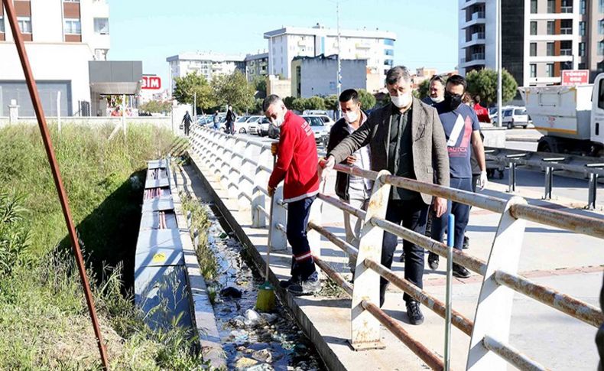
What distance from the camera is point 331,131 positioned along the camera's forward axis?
7.27 meters

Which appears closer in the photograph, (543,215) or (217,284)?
(543,215)

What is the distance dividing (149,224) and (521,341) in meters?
6.78

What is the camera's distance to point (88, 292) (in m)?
3.89

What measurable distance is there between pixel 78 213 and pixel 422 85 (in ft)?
204

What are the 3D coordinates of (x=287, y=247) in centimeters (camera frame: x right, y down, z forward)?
(-17, 72, 837)

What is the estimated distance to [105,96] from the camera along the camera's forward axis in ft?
202

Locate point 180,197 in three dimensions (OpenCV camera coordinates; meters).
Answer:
(-2.28, 0.23, 13.36)

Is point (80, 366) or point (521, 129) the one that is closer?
point (80, 366)

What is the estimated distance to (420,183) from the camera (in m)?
4.23

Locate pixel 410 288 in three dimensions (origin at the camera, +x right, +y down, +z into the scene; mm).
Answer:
(644, 610, 4230)

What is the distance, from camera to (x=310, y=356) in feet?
17.6

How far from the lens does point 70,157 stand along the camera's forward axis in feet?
69.1

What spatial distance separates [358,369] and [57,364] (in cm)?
195

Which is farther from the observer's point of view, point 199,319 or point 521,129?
point 521,129

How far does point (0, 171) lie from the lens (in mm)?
19422

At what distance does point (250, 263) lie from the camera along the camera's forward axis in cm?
866

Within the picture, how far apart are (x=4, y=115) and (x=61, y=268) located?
44.8m

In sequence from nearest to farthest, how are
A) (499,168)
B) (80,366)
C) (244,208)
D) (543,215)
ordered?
(543,215), (80,366), (244,208), (499,168)

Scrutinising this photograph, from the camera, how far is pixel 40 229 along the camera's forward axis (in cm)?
1742

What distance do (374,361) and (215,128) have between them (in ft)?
154

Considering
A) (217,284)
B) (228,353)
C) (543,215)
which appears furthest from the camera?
(217,284)

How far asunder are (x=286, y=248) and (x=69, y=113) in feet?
152
